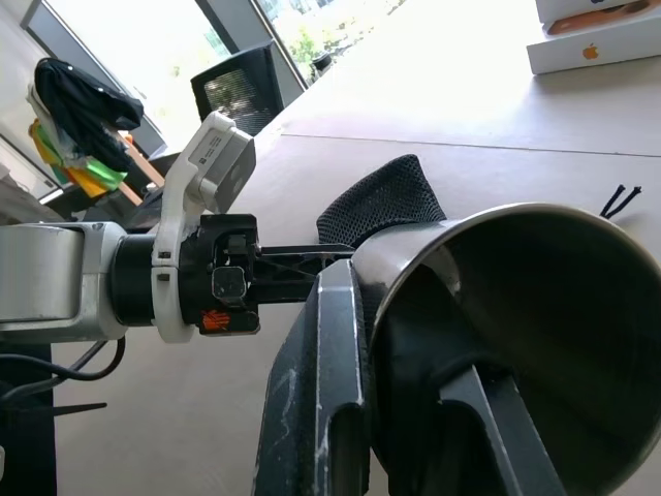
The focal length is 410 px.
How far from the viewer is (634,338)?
7.7cm

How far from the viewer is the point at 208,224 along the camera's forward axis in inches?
7.67

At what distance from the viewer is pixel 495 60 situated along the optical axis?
411 mm

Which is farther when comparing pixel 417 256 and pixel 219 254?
pixel 219 254

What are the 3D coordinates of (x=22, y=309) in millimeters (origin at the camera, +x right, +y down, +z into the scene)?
(-135, 27, 181)

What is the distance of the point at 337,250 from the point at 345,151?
0.902 feet

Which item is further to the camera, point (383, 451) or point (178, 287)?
point (178, 287)

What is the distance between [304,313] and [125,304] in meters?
0.155

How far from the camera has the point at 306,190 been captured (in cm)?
43.9

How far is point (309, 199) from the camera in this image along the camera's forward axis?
41.9 centimetres

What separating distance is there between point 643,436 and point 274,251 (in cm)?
15.4

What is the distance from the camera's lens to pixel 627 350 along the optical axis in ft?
0.257

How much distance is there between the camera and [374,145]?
42.7 centimetres

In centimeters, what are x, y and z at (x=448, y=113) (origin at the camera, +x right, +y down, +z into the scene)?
(11.8, -12.9, 38.6)

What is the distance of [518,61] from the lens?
384 millimetres

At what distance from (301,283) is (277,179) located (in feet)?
1.079

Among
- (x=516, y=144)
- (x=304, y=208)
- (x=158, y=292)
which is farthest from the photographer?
(x=304, y=208)

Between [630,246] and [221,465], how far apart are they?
0.234 metres

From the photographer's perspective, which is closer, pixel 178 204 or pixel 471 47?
pixel 178 204

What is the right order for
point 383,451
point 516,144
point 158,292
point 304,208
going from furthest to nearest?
point 304,208, point 516,144, point 158,292, point 383,451

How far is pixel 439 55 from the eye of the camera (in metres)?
0.502

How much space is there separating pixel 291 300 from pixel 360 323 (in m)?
0.143

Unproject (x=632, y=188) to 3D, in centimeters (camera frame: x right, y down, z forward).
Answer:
(16.5, -3.2, 21.7)
